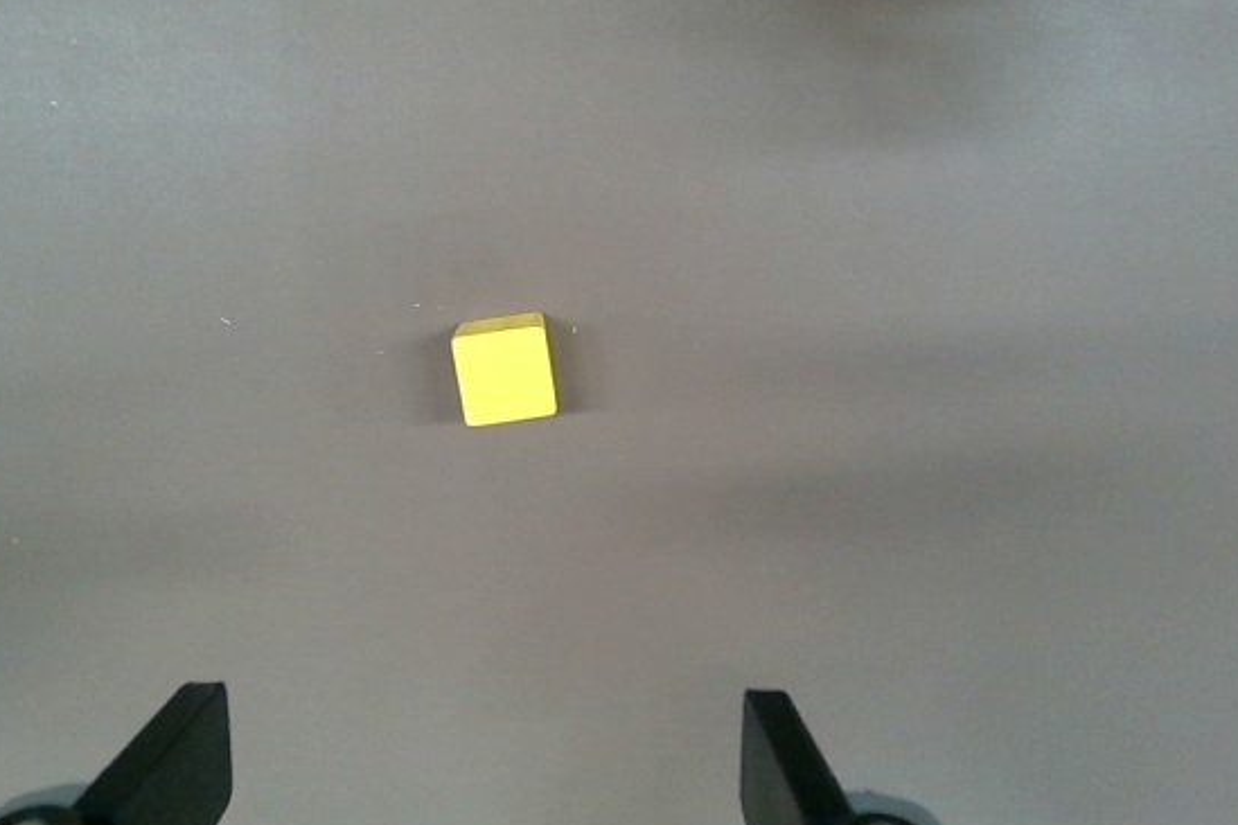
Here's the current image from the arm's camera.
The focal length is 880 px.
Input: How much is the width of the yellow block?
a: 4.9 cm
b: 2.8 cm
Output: a
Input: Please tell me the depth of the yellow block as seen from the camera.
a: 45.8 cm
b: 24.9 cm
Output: a
